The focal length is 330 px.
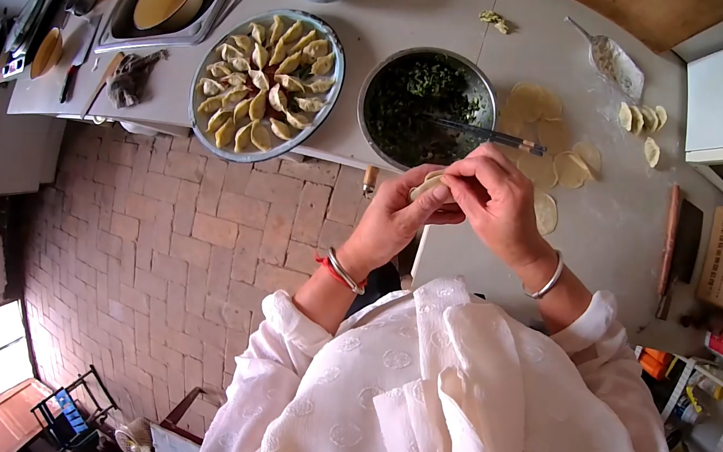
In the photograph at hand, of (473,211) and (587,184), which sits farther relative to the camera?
(587,184)

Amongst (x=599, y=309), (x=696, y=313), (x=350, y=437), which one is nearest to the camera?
(x=350, y=437)

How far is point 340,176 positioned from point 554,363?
114.0 centimetres

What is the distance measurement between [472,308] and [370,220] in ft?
0.45

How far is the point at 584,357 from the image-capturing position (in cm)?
28.4

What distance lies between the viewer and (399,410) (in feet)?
0.62

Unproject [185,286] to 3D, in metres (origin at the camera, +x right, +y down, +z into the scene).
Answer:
(-0.845, 0.256, 1.408)

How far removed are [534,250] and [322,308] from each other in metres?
0.23

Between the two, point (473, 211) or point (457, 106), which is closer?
point (473, 211)

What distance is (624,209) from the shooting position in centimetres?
53.6

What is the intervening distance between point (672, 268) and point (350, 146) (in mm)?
746

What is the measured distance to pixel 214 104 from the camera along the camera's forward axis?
57.6 centimetres

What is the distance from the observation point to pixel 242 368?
34.6 cm

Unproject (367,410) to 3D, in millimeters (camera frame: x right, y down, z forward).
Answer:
(1, 125, 202)

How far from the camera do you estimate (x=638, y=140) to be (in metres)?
0.51

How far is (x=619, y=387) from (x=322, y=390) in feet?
0.97

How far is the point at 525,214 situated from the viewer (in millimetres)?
275

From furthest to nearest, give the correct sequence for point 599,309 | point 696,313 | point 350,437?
point 696,313, point 599,309, point 350,437

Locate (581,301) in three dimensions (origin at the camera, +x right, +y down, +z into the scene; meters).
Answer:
(0.239, 0.078, 0.301)

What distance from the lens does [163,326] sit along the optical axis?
4.695 feet

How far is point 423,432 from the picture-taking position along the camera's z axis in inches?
6.63

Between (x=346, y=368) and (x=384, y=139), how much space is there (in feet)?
1.31

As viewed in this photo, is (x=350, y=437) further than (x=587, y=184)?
No
